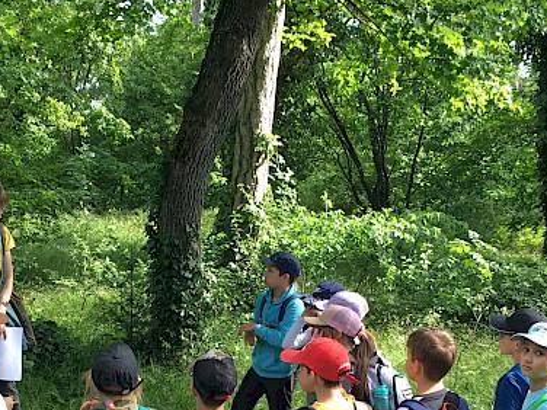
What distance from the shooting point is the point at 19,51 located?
12.1m

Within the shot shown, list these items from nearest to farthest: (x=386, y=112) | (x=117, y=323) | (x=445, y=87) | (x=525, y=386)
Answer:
(x=525, y=386) → (x=117, y=323) → (x=445, y=87) → (x=386, y=112)

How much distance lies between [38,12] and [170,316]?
18.3 ft

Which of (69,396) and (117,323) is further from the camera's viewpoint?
(117,323)

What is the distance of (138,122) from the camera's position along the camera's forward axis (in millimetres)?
28286

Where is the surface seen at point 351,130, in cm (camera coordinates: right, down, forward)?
(206, -202, 2153)

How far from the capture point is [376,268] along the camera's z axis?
11.4 meters

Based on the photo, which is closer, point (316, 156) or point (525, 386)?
point (525, 386)

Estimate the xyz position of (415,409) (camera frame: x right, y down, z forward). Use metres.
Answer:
(0.57, 0.83, 3.30)

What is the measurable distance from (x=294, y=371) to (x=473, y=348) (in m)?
4.48

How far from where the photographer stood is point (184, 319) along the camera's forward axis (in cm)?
808

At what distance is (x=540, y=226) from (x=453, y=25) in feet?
42.2

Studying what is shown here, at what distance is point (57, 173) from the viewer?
41.2ft

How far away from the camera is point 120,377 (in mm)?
3147

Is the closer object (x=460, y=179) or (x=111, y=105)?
(x=460, y=179)

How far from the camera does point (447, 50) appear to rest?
9548mm

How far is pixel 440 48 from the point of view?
9.55 m

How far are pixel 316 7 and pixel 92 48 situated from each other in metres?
3.32

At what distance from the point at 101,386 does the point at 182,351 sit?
4.96 metres

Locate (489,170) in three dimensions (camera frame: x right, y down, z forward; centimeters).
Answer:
(564, -91, 2143)

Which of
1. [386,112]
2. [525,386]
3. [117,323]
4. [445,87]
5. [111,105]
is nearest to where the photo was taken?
[525,386]

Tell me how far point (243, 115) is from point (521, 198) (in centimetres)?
1149

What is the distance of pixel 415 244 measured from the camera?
11.6m
